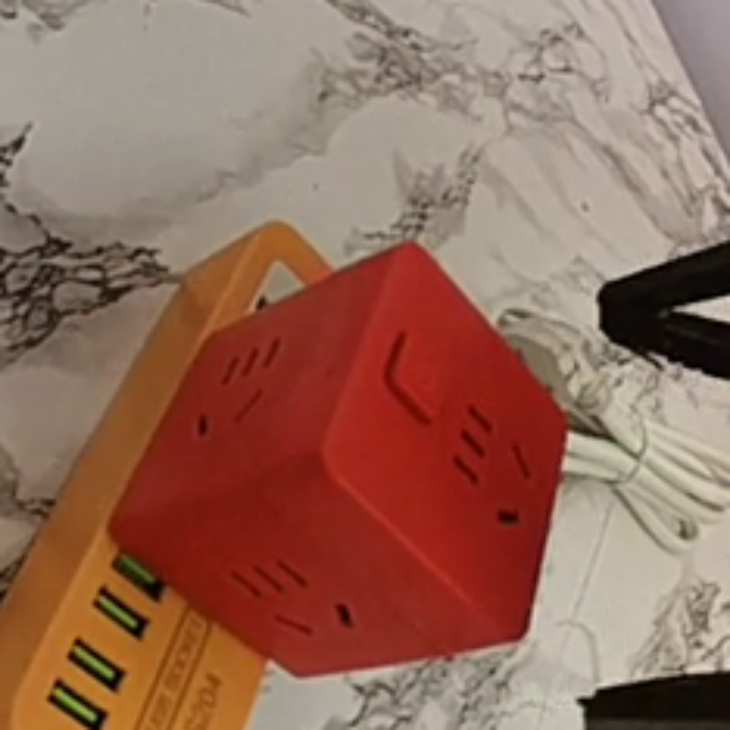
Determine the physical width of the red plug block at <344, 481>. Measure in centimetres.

Close to 8.0 cm.

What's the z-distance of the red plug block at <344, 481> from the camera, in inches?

Approximately 6.5 in.

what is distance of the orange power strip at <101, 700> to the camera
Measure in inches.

7.2 in.

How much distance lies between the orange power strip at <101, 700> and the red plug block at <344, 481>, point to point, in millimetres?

Close to 67 mm.

